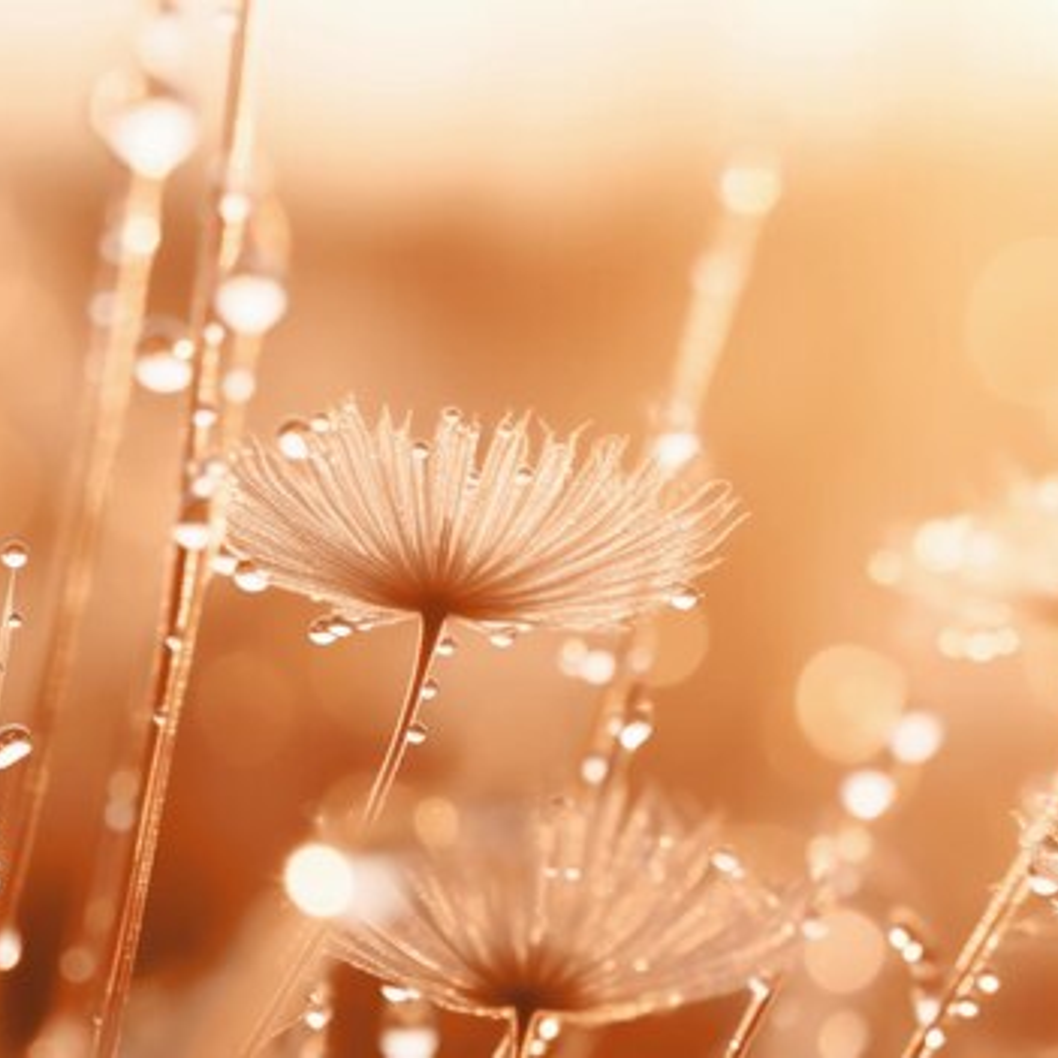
What's the camera's distance to the surface at 381,504?
Roughly 124 mm from the viewpoint.

What's the camera's distance to the flower head at 468,522?
Roughly 124 mm from the viewpoint.

What's the camera's distance to the surface at 369,444?
Roughly 122 mm from the viewpoint.

What's the camera's distance to the surface at 336,444?
Roughly 123 mm from the viewpoint.

What's the camera's distance to the surface at 146,107?
Roughly 110 mm from the viewpoint.

Using depth, how far is the surface at 336,444 from the flower head at 468,522?
That's roughly 7 mm.

